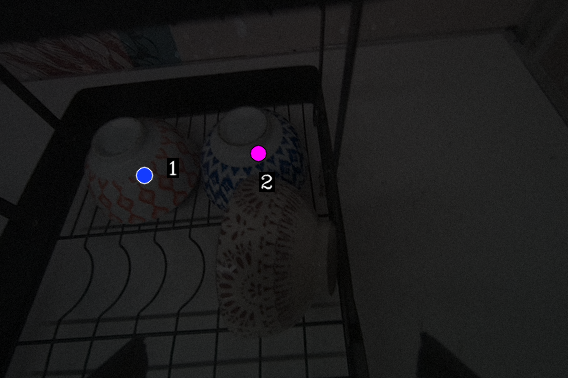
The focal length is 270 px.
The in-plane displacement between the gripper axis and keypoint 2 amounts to 2 cm to the left and 1 cm up.
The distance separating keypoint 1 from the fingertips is 21 cm.
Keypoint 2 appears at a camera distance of 24 cm.
